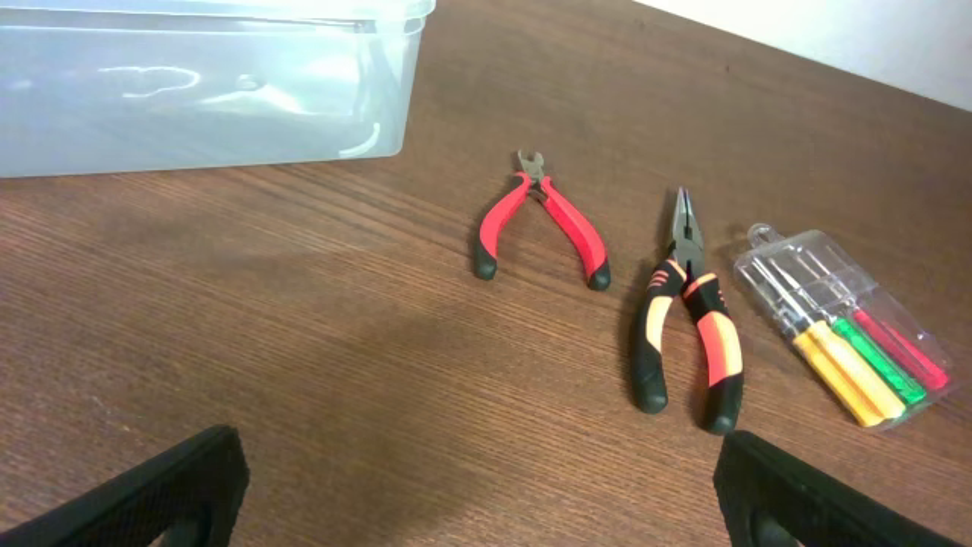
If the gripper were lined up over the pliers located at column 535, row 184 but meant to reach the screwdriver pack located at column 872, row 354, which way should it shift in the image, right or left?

right

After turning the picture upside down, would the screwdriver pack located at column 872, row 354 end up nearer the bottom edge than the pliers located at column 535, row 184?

no

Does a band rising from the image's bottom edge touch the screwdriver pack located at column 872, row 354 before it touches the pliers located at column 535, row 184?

yes

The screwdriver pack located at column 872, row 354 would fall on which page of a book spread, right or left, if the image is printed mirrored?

left

